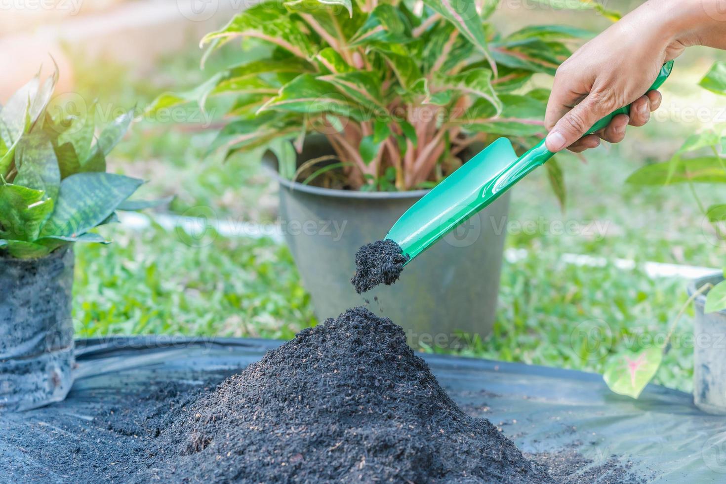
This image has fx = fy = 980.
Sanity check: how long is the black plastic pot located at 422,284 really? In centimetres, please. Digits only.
25.0

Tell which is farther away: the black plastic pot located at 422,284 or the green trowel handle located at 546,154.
black plastic pot

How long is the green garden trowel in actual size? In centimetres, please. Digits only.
28.9

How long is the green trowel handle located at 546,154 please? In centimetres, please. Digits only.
16.8

